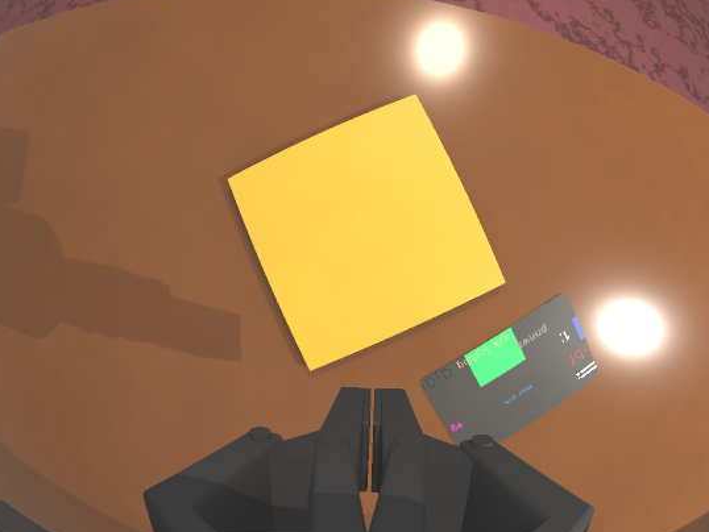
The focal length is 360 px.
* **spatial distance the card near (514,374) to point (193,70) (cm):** 24
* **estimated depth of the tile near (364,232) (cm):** 16
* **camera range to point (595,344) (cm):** 16
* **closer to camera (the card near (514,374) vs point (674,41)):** card near (514,374)
